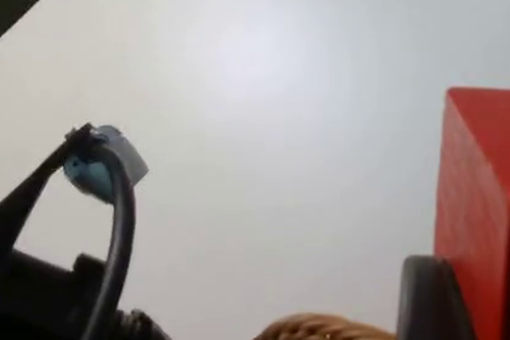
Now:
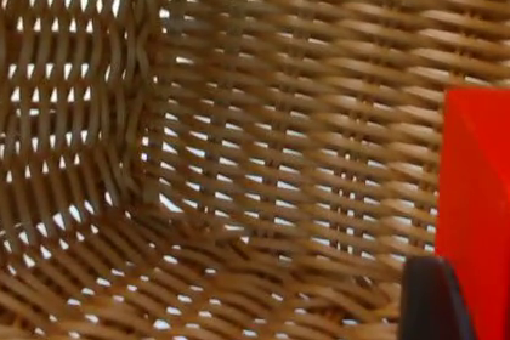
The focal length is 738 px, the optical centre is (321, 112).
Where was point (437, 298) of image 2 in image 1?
on the gripper
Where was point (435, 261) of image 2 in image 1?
on the gripper
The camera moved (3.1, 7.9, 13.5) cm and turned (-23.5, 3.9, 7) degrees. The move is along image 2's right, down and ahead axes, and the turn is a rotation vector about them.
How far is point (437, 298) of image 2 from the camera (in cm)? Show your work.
In image 1: it moves with the camera, so can't triangulate
Depth ~ 10.2 cm
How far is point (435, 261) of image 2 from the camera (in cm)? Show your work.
In image 1: it moves with the camera, so can't triangulate
Depth ~ 11.5 cm
